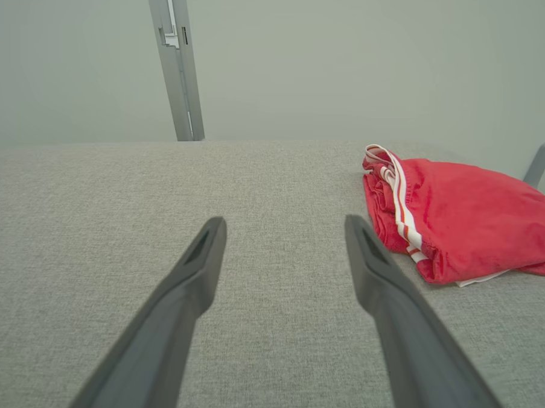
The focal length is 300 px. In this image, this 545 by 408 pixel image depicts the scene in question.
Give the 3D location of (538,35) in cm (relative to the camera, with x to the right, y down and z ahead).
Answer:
(60.5, -38.4, 64.2)

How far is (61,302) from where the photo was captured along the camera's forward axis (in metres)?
0.211

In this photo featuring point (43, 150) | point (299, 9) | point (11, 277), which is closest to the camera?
point (11, 277)

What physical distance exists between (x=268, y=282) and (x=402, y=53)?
671 mm

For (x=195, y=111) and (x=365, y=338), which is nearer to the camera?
(x=365, y=338)

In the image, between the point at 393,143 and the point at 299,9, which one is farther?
the point at 299,9

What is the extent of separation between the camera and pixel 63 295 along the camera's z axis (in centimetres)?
21.5

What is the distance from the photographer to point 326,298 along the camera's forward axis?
217 millimetres

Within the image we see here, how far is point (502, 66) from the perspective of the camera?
2.246ft

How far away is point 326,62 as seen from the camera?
682mm

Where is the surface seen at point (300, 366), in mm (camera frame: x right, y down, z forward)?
(17, 99, 180)

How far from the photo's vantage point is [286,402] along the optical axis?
0.547 feet

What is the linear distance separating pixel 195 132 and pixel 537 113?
89.6 centimetres

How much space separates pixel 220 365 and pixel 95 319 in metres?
0.093

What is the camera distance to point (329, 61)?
68.0 centimetres

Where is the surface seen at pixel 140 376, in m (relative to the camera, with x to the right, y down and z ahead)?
(-0.026, 0.034, 0.059)

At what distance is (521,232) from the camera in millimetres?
245

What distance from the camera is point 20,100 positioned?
716mm

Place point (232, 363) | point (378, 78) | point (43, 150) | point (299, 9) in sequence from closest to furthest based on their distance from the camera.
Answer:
point (232, 363) < point (43, 150) < point (299, 9) < point (378, 78)

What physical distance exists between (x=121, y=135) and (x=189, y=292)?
0.812 m

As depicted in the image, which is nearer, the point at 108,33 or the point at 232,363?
the point at 232,363

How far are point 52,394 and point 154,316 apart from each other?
0.532ft

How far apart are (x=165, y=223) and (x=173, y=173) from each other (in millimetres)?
98
